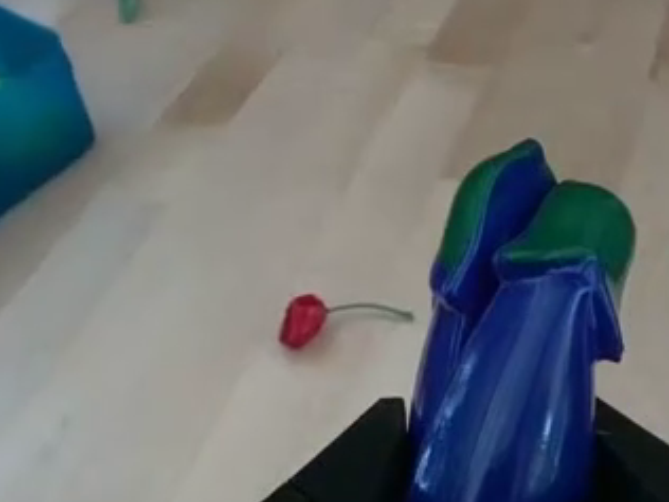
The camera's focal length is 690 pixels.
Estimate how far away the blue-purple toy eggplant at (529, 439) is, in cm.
8.4
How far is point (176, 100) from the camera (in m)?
0.437
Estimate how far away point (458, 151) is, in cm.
39.0
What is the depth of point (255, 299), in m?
0.342
